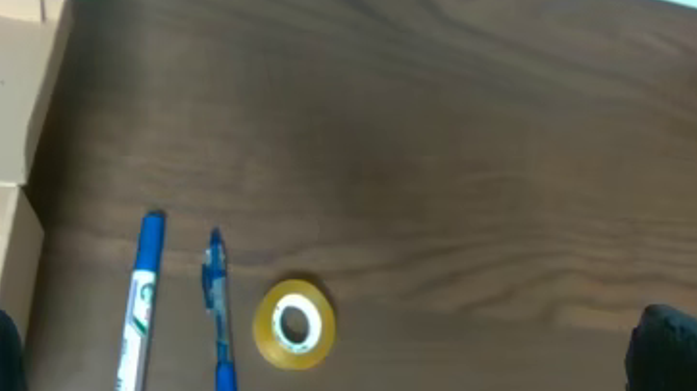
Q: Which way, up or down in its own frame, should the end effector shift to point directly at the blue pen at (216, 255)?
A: Down
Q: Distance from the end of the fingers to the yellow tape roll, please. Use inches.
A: Approximately 13.3 inches
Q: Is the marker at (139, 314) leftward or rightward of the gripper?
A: Left
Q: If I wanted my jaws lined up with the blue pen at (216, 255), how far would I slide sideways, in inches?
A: 2.9 inches left
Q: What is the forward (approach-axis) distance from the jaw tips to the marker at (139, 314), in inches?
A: Approximately 9.6 inches
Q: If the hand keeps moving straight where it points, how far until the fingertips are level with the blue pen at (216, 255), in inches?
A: Approximately 11.4 inches
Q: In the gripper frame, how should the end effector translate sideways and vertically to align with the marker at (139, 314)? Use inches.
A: 4.6 inches left; 8.0 inches down
